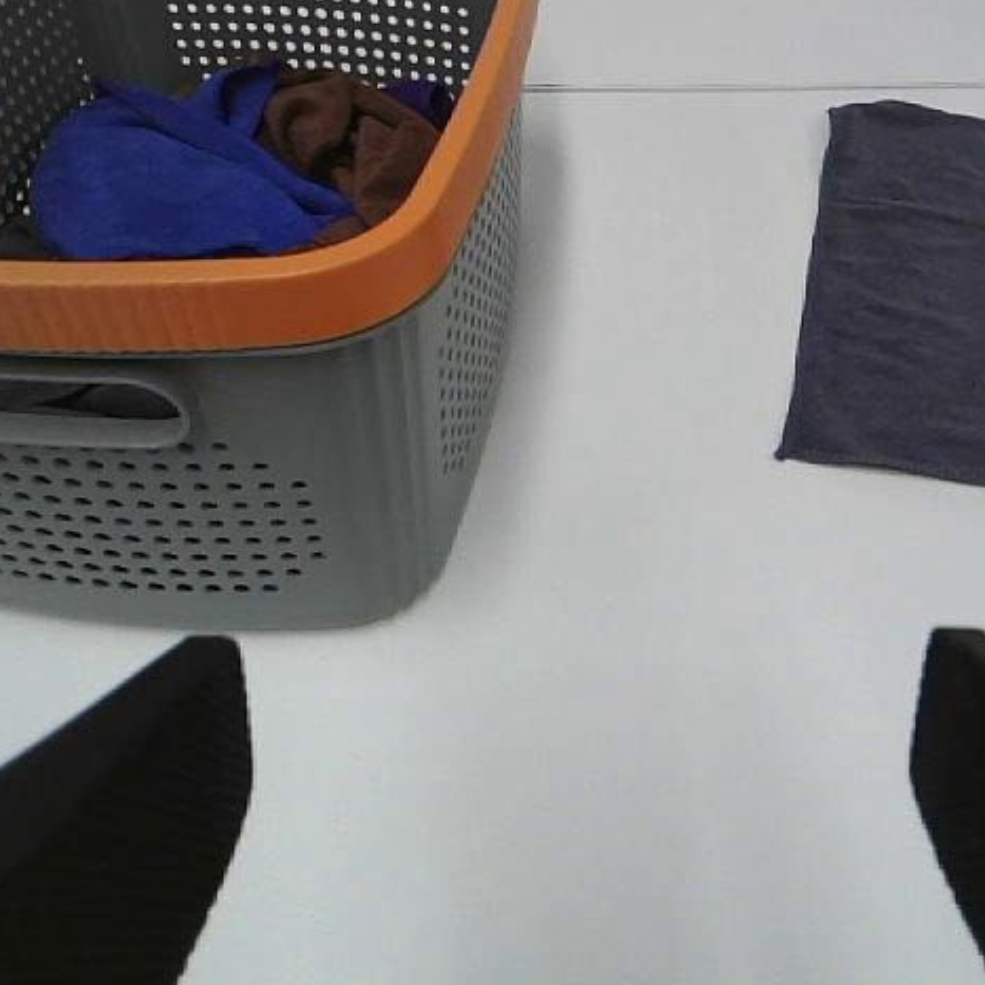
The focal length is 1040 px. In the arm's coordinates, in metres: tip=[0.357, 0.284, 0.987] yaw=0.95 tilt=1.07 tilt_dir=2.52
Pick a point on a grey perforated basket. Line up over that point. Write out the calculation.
Grey perforated basket: pixel (296, 500)
Where the gripper would land: below the image
Offset right in the image ≈ -0.091 m
Offset up in the image ≈ 0.154 m
Image right, in the arm's axes = (cos(yaw), sin(yaw)) = (cos(0.95), sin(0.95)) = (0.582, 0.813)
Image up, in the arm's axes = (-sin(yaw), cos(yaw)) = (-0.813, 0.582)
Move = offset right × image right + offset up × image up = -0.091 × (0.582, 0.813) + 0.154 × (-0.813, 0.582) = (-0.178, 0.016) m
New position = tip + move = (0.357, 0.284) + (-0.178, 0.016) = (0.179, 0.300) m
Distance to move = √((-0.178)² + 0.016²) = 0.179 m
Lined up before moving (within 0.02 m)? 0.179 ≥ 0.02, so no
